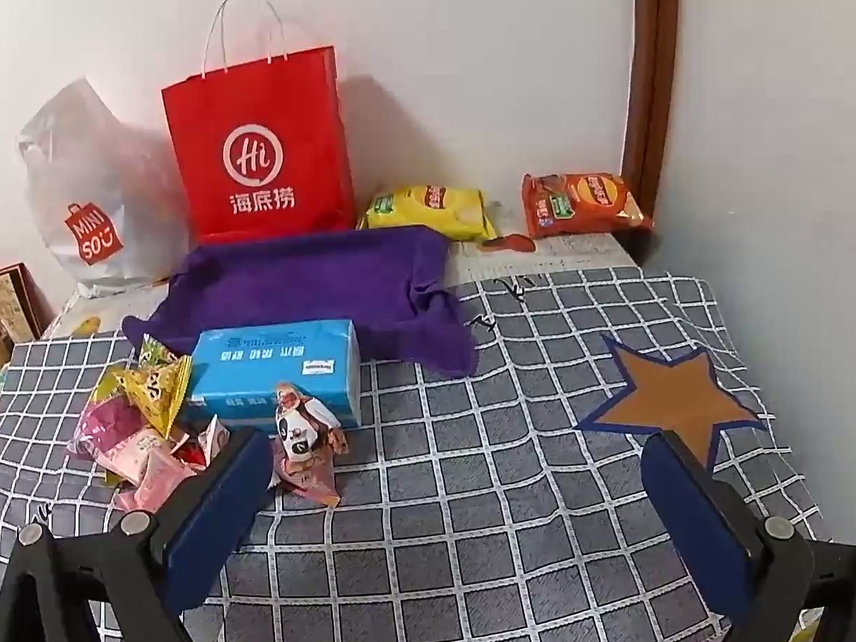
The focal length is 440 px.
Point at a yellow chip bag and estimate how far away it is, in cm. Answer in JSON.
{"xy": [450, 210], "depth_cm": 60.3}
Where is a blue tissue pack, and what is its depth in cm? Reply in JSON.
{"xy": [238, 363], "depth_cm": 33.3}
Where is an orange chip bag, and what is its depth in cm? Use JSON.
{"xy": [560, 203], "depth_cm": 61.9}
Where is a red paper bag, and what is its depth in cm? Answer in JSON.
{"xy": [258, 137], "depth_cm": 47.5}
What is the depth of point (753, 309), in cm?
46.6
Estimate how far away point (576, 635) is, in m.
0.212
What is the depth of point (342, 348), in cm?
35.3
